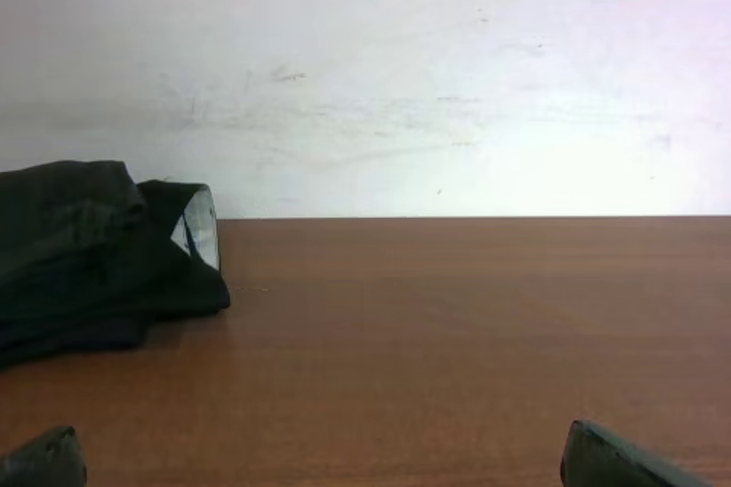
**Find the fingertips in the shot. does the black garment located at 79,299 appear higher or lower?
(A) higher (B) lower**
A

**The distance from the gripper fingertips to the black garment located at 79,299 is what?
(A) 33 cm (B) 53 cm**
A

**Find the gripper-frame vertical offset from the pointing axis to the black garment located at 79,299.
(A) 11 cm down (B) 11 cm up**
A

